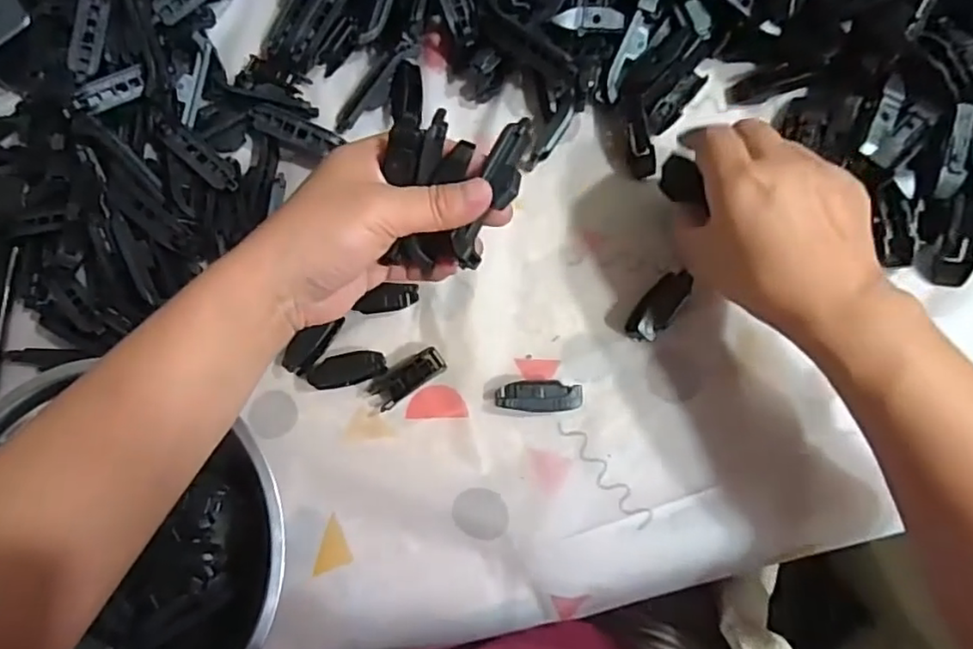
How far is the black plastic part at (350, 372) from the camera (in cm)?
39.1
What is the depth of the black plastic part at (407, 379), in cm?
38.2
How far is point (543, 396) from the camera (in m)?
0.36
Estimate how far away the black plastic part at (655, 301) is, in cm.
37.3
